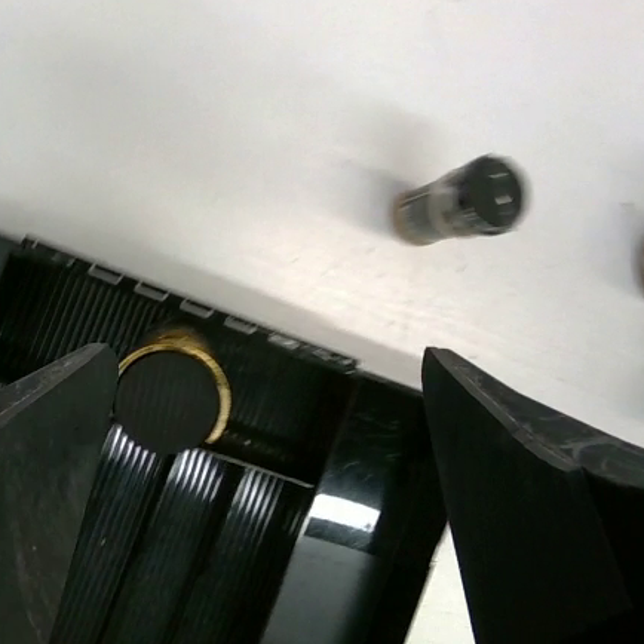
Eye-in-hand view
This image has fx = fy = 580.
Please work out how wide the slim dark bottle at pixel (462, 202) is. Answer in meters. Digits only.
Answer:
0.035
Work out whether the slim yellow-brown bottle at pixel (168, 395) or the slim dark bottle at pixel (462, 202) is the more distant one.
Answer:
slim dark bottle
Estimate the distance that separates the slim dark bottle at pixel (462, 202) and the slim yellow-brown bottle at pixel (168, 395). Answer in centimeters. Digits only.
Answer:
18.5
